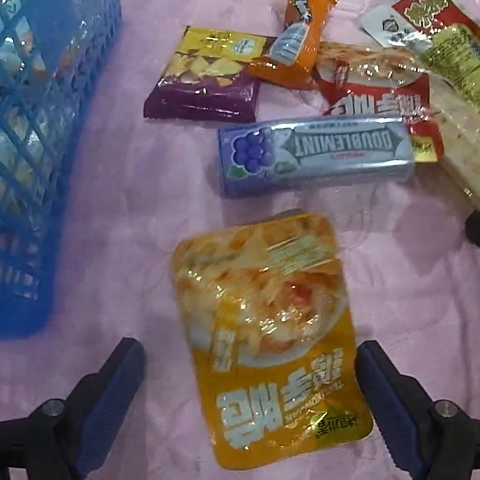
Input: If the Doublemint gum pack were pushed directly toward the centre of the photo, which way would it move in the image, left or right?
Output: left
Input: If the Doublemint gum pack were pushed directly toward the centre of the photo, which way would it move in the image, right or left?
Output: left
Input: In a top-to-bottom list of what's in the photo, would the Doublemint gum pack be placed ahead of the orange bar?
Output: no
